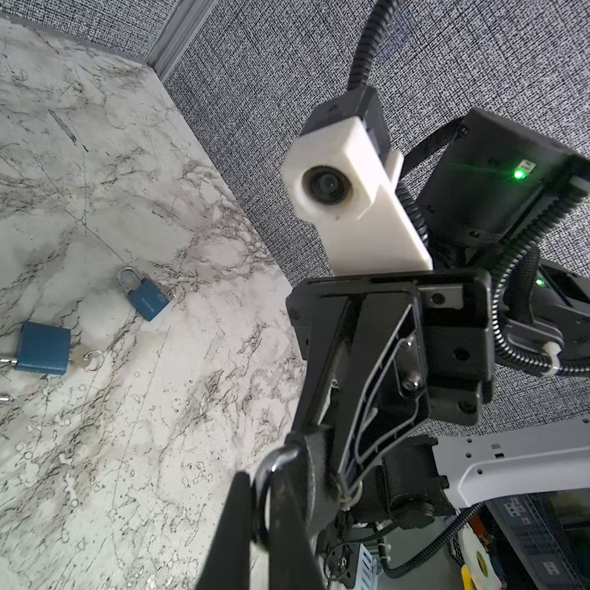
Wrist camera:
Question: With the origin at the closed blue padlock at pixel (148, 303) and x increasing to the left in the image, is the open blue padlock at pixel (42, 349)'s x coordinate negative or positive?
Answer: positive

Question: To separate the open blue padlock at pixel (42, 349) from the closed blue padlock at pixel (148, 303) by inserting the gripper between them, on which side of the open blue padlock at pixel (42, 349) does it enter in the image, left or right?
Answer: right

